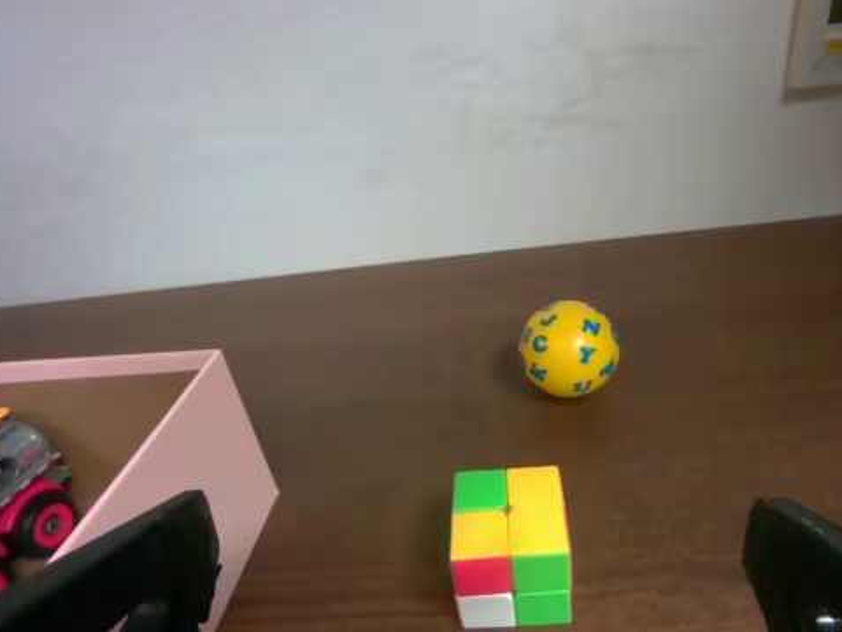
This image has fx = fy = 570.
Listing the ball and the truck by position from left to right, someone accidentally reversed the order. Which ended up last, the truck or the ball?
the truck
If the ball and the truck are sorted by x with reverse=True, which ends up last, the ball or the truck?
the truck
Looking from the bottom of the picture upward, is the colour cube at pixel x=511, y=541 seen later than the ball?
no
